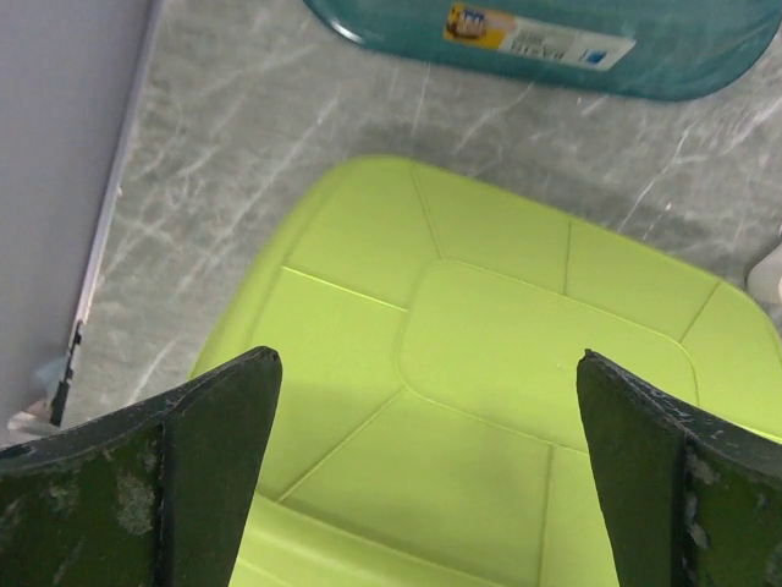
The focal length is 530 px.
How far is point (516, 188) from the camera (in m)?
0.41
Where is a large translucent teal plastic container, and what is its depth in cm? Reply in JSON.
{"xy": [692, 43], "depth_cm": 40.3}
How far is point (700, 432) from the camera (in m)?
0.09
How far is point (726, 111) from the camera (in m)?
0.41
